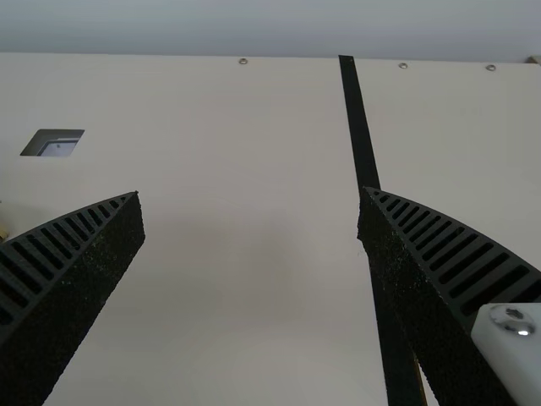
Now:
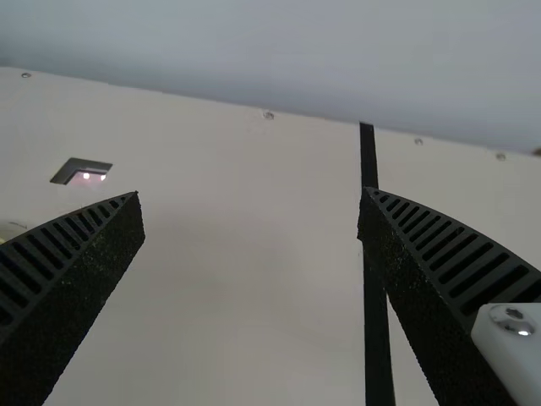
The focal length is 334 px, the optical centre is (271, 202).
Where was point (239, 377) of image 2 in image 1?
[241, 314]
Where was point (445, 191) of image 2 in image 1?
[437, 109]
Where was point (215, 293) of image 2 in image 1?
[206, 238]
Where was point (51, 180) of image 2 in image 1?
[22, 153]
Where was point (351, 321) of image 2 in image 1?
[351, 246]
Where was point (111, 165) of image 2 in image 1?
[82, 131]
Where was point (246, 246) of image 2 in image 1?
[233, 189]
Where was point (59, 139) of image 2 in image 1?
[25, 114]
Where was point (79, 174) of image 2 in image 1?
[51, 146]
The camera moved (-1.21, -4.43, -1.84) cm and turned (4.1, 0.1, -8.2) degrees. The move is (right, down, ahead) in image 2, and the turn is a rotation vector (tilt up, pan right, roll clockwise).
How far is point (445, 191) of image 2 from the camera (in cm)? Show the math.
In image 1: (437, 109)
Lens distortion: small
With the camera's turn undone = (437, 109) rotated by (-4.1, -0.1, 8.2) degrees = (444, 158)
Disparity in y = 158 - 191 = -33 px
Pixels from centre = 158 - 202 = -44 px
Depth = (focal length · move down - pixels from centre · move ahead) / disparity = (334 · (-4.43) - (-44) · (-1.84)) / (-33) = (-1479.62 - 80.96) / (-33) = -1560.58 / (-33) = 47.3 cm
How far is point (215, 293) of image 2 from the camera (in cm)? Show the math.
In image 1: (206, 238)
Lens distortion: small
With the camera's turn undone = (206, 238) rotated by (-4.1, -0.1, 8.2) degrees = (199, 253)
Disparity in y = 253 - 293 = -40 px
Pixels from centre = 253 - 202 = 51 px
Depth = (focal length · move down - pixels from centre · move ahead) / disparity = (334 · (-4.43) - 51 · (-1.84)) / (-40) = (-1479.62 - (-93.84)) / (-40) = -1385.78 / (-40) = 34.6 cm
